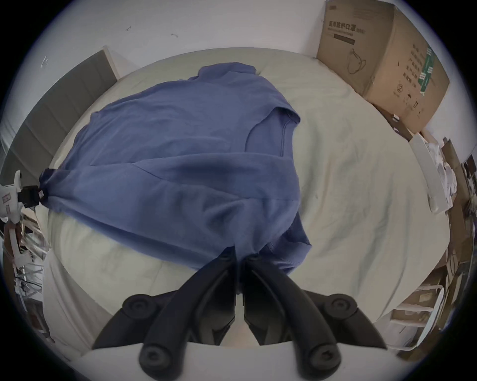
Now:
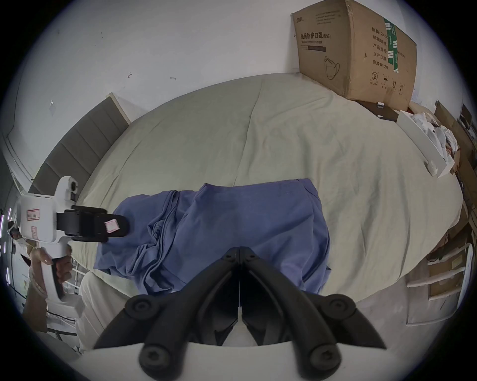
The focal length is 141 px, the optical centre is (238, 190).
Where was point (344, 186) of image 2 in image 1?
[354, 201]
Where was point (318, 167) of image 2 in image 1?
[328, 167]
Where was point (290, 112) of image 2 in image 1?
[301, 91]
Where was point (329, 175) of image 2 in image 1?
[340, 182]
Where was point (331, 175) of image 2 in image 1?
[342, 182]
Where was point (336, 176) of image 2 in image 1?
[347, 186]
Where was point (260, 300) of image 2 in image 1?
on the gripper
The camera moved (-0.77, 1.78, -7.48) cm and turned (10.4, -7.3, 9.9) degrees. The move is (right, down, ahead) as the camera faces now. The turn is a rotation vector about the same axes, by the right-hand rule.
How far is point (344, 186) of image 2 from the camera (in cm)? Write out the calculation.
In image 1: (354, 201)
Lens distortion: too large to triangulate
Depth ~ 19.7 cm
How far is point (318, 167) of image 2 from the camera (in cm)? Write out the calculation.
In image 1: (328, 167)
Lens distortion: too large to triangulate
Depth ~ 22.9 cm
